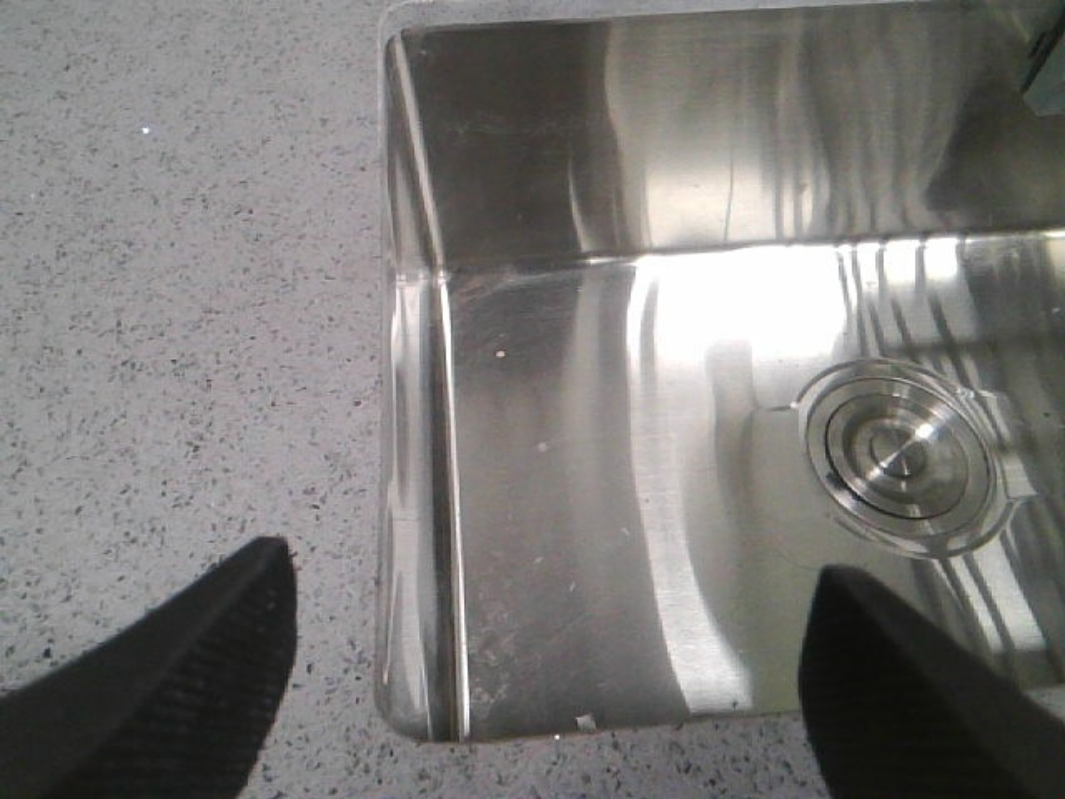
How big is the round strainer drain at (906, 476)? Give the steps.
True span ≈ 12.8 cm
Opposite edges: (886, 362), (920, 555)
Span in the image = √((920 − 886)² + (555 − 362)²) = 196 px
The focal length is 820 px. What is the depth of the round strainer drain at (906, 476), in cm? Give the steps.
Depth = focal length × true span ÷ span in the image = 820 × 12.8 ÷ 196 = 53.6 cm
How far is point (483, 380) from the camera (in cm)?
51.7
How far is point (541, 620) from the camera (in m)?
0.44
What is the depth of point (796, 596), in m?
0.46
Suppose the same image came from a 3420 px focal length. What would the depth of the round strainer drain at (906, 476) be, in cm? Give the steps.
Depth = focal length × true span ÷ span in the image = 3420 × 12.8 ÷ 196 = 223.3 cm
